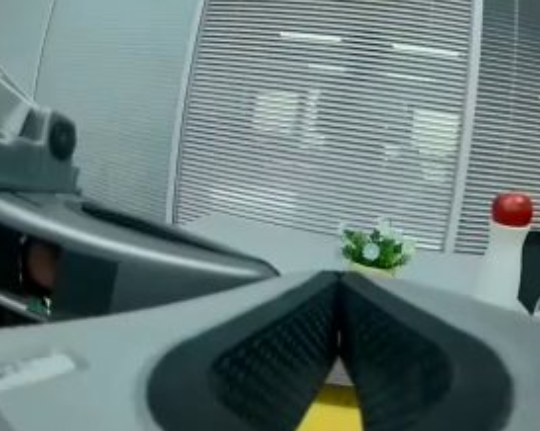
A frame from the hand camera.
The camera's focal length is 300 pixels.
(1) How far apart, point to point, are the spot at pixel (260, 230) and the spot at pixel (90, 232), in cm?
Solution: 102.3 centimeters
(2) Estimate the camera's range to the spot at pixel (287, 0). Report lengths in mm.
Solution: 972 millimeters
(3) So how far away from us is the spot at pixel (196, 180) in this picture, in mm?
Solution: 1272 millimeters
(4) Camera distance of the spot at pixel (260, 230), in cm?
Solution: 110.8 centimeters
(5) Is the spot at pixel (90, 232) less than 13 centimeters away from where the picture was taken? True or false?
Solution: true
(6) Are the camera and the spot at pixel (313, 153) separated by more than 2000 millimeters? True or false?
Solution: false
